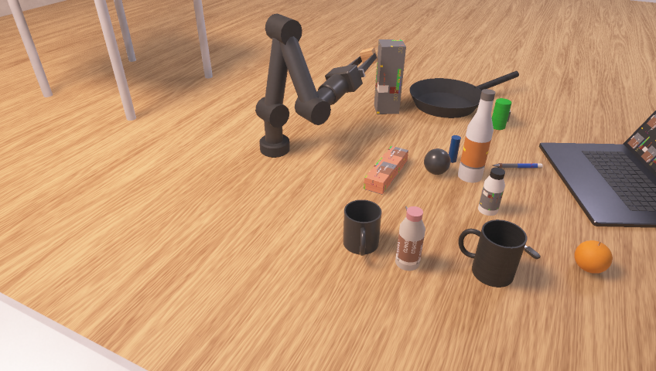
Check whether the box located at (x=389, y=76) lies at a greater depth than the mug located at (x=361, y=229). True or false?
true

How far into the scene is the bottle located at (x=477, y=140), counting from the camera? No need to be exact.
108cm

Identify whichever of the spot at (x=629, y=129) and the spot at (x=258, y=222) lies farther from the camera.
the spot at (x=629, y=129)

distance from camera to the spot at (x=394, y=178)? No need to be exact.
115cm

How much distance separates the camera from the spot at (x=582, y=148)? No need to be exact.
127cm

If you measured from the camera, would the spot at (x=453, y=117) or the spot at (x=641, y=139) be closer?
the spot at (x=641, y=139)

